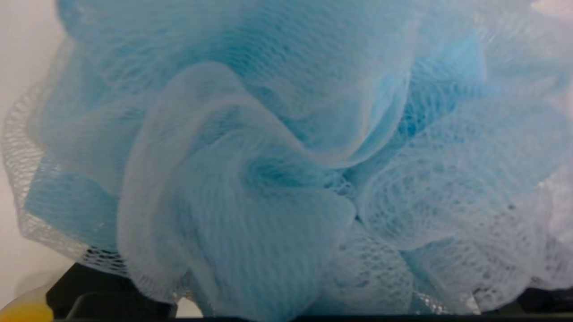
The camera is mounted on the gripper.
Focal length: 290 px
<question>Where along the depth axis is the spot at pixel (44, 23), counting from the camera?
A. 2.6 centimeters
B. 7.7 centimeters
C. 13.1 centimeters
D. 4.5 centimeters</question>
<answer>C</answer>
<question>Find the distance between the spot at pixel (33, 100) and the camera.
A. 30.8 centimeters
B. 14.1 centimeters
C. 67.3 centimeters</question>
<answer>B</answer>
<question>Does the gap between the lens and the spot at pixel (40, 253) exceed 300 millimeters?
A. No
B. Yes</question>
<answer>A</answer>
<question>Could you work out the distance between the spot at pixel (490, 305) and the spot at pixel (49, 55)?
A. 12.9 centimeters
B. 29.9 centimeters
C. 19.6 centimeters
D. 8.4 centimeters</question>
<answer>C</answer>
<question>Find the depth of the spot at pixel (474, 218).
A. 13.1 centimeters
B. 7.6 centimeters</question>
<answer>B</answer>
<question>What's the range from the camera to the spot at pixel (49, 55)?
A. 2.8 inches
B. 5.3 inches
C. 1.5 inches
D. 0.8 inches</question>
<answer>B</answer>
